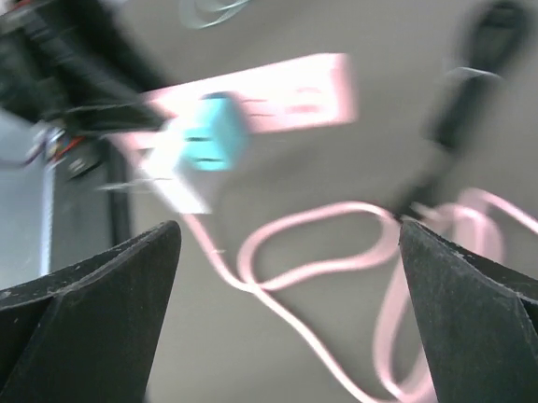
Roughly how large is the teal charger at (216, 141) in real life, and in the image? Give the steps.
True size ≈ 5.5 cm
Endpoints: (216, 92), (216, 170)
Apparent size = 170 - 92 = 78 px
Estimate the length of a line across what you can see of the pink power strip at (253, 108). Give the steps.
True size ≈ 4.7 cm
Endpoints: (247, 70), (257, 132)
Apparent size = √((257 - 247)² + (132 - 70)²) = 63 px
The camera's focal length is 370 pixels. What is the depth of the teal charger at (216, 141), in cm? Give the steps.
Depth = focal length · true size / apparent size = 370 · 5.5 / 78 = 26.1 cm
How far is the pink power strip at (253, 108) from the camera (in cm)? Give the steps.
Depth = focal length · true size / apparent size = 370 · 4.7 / 63 = 27.6 cm
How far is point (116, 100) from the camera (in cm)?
28.6
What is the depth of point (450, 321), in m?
0.100
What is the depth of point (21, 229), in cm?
57.9
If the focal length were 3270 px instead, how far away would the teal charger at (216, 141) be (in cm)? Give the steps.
Depth = focal length · true size / apparent size = 3270 · 5.5 / 78 = 230.6 cm
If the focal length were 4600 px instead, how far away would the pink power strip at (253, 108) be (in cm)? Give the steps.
Depth = focal length · true size / apparent size = 4600 · 4.7 / 63 = 343.2 cm
